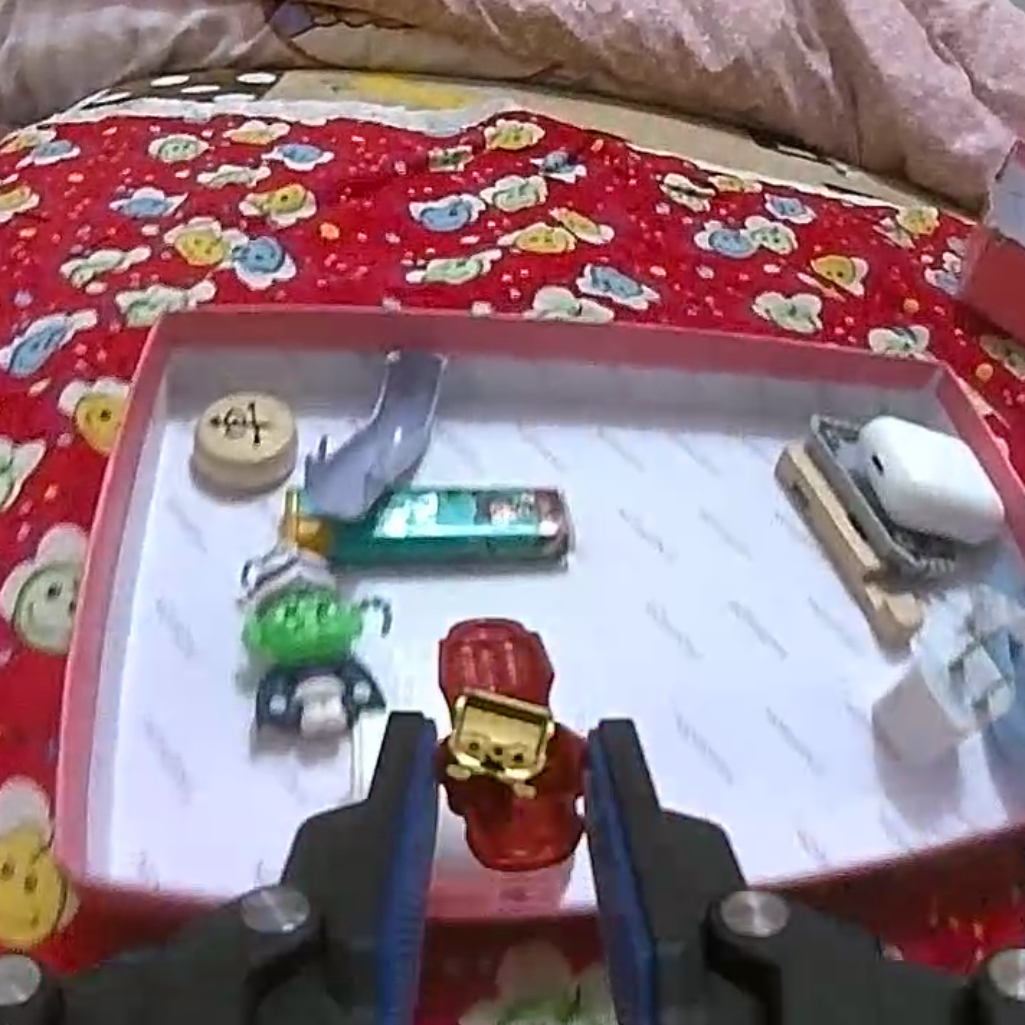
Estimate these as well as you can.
**Is the wooden disc too wide to fit between gripper fingers opened all the way to 20 millimetres? Yes or no?**
Yes.

**Should the wooden disc be moved right or left so that it lands in the horizontal middle of the photo?**
Right.

